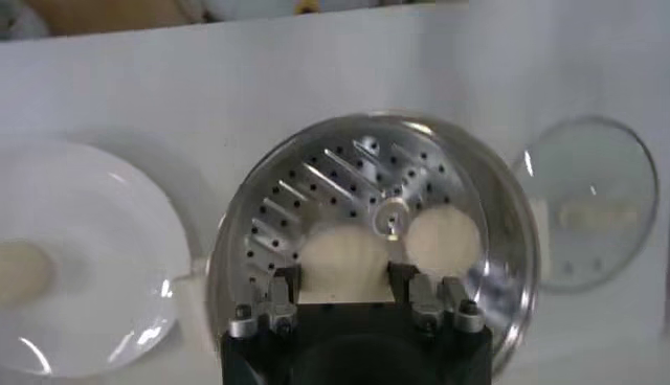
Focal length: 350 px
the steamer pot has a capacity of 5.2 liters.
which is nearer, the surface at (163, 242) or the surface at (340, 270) the surface at (340, 270)
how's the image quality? a bit blurry and soft
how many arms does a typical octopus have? a typical octopus has eight arms.
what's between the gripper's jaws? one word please bun
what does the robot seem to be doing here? it seems to be moving round buns between a plate and a steamer pot.
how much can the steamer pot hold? the steamer pot can hold 5.2 liters.
